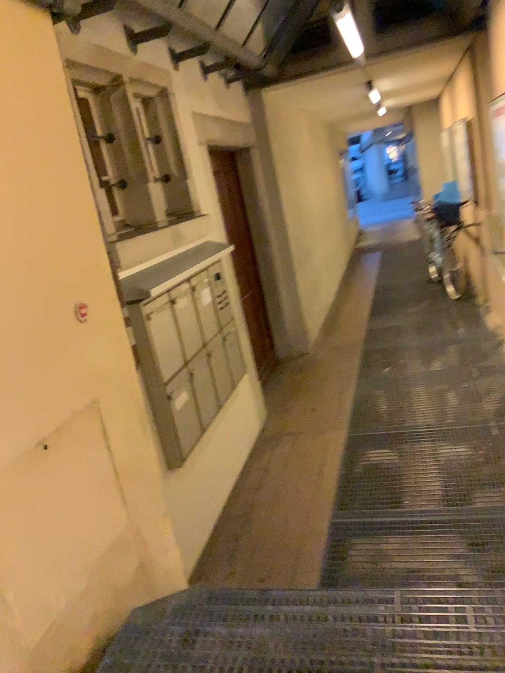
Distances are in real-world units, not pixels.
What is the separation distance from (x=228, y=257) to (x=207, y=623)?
231cm

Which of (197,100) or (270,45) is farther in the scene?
(270,45)

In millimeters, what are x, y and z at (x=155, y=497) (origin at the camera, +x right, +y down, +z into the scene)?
(-382, 667, 2215)

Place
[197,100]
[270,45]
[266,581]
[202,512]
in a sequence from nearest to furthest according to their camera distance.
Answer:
[266,581]
[202,512]
[197,100]
[270,45]

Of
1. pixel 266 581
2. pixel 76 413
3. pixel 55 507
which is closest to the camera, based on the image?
pixel 55 507

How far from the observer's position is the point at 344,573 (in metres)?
2.36

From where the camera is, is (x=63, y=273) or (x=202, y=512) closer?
(x=63, y=273)

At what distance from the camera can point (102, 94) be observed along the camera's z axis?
2.87 meters

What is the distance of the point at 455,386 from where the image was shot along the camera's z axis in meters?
4.24

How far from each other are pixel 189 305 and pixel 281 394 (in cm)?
198

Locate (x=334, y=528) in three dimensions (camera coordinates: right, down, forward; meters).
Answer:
(0.43, 1.03, 2.88)

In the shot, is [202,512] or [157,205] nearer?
[202,512]

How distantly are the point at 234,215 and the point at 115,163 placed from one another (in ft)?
6.94

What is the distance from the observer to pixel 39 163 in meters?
1.78

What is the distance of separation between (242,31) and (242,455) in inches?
107

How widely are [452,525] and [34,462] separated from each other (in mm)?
2036

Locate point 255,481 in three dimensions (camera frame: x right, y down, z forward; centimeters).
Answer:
(2, 95, 348)

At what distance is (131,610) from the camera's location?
6.68 feet

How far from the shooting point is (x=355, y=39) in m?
3.61

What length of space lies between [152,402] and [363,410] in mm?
2159

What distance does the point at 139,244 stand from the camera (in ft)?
8.96

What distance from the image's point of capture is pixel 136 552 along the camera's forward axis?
7.06 ft

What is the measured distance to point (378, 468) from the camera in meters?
3.38
